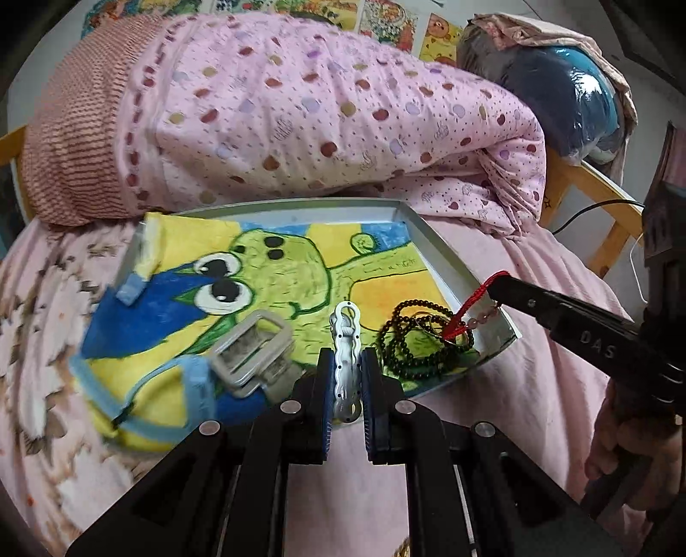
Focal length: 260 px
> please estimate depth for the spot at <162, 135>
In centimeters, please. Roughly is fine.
19 centimeters
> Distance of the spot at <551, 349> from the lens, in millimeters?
237 millimeters
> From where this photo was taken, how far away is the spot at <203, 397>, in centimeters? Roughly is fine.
12 centimeters
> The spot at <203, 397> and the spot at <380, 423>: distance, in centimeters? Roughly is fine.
10 centimeters
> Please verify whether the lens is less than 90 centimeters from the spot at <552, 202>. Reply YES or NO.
YES
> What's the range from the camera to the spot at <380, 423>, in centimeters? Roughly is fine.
7 centimeters
